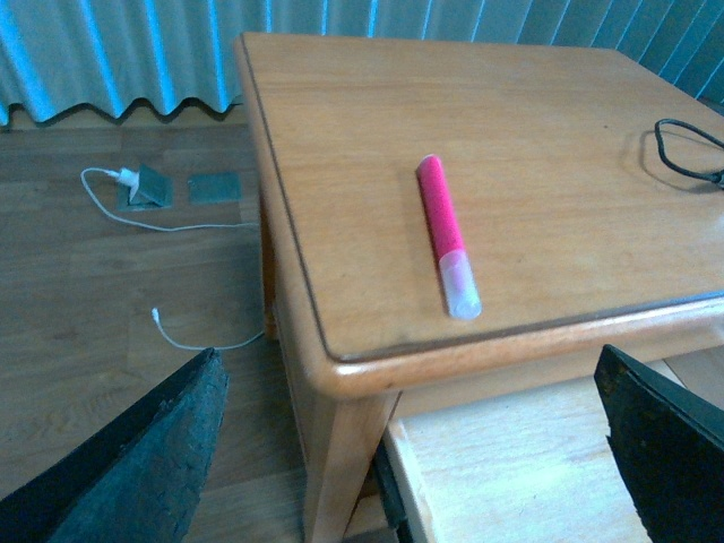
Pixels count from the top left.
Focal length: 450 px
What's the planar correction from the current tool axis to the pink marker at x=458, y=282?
4.2 cm right / 5.2 cm down.
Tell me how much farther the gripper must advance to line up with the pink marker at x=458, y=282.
12.8 cm.
